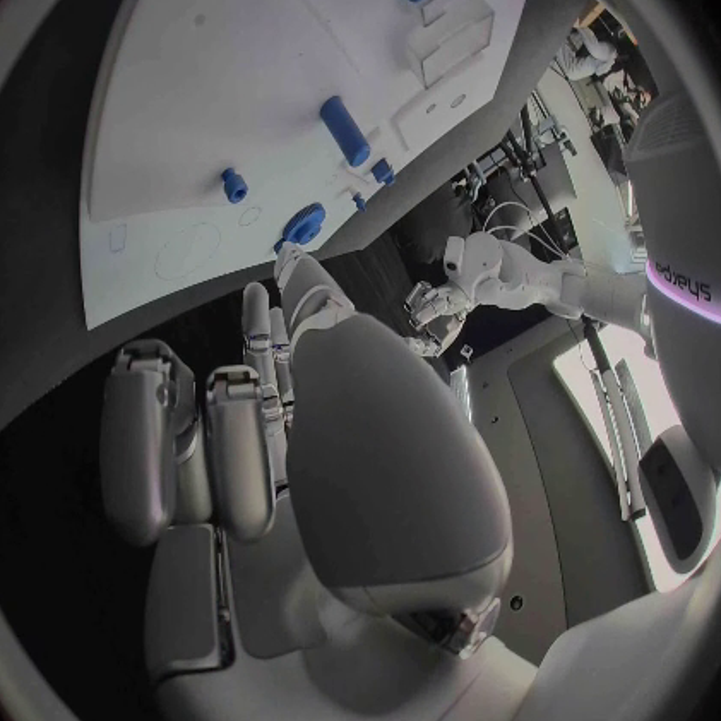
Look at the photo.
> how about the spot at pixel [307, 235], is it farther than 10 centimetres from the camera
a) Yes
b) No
a
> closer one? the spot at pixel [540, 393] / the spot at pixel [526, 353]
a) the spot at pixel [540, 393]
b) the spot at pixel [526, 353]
a
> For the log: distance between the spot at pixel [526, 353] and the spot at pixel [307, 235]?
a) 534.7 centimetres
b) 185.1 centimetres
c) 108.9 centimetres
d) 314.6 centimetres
d
